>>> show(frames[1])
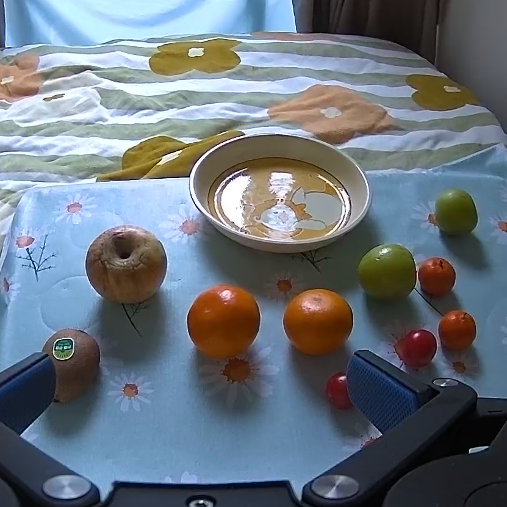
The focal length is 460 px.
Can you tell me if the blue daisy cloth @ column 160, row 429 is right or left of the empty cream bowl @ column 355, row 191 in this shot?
left

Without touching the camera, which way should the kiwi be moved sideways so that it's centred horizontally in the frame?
right

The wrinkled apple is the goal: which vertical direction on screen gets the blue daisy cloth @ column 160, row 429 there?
up

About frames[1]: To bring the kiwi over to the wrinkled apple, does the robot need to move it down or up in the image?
up

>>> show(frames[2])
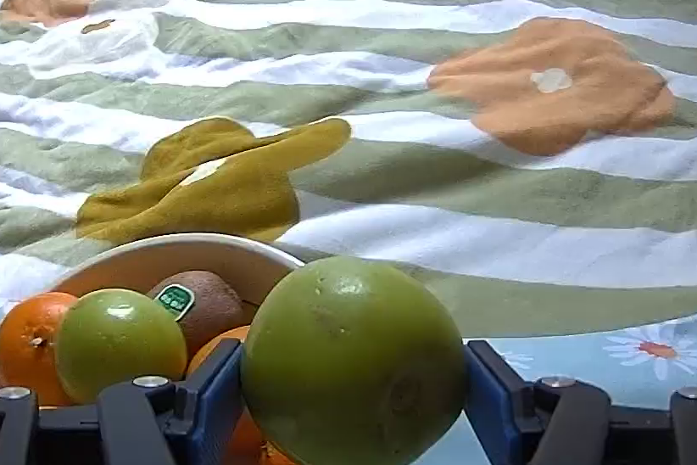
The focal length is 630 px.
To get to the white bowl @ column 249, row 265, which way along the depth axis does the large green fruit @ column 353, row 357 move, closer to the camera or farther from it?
farther

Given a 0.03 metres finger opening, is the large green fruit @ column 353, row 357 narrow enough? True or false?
false

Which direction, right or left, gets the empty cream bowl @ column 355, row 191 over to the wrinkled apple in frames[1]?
left

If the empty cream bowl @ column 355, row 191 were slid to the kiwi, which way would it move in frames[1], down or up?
down

